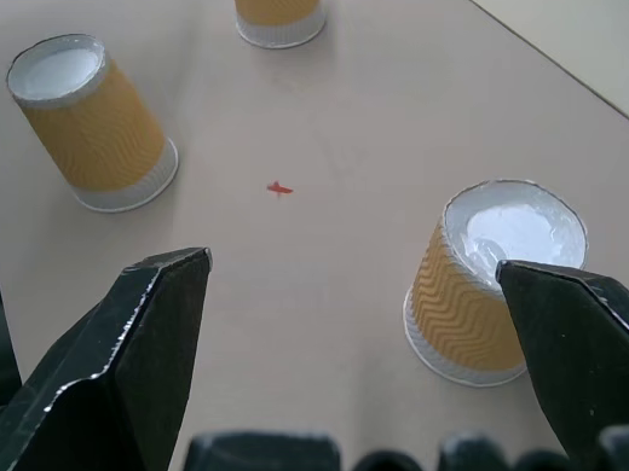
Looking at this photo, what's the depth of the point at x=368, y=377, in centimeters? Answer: about 23 cm
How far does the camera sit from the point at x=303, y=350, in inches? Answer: about 9 in
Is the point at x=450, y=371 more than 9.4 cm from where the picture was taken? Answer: yes
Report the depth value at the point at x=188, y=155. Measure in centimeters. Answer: about 32 cm
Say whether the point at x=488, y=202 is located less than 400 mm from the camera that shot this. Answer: yes
